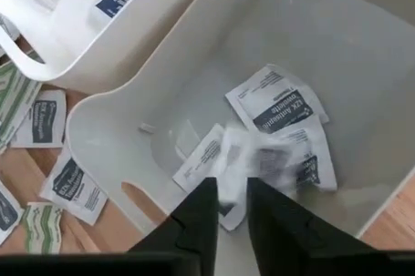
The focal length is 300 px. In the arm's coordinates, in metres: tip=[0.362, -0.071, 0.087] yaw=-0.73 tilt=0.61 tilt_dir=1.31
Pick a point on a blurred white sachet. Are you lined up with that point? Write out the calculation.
Blurred white sachet: at (261, 159)
Going straight down, the gripper lands at: (265, 188)
Gap right in the picture: about -0.001 m
Gap up in the picture: about 0.019 m
Picture right, in the arm's axes = (cos(yaw), sin(yaw)) = (cos(-0.73), sin(-0.73)) = (0.745, -0.667)
Picture up, in the arm's axes = (-sin(yaw), cos(yaw)) = (0.667, 0.745)
Move = gap right * picture right + gap up * picture up = -0.001 * (0.745, -0.667) + 0.019 * (0.667, 0.745) = (0.012, 0.015) m
Target = tip + move = (0.362, -0.071) + (0.012, 0.015) = (0.374, -0.056) m
Distance to move = sqrt(0.012^2 + 0.015^2) = 0.019 m
Lined up (within 0.02 m)? 0.019 < 0.02, so yes
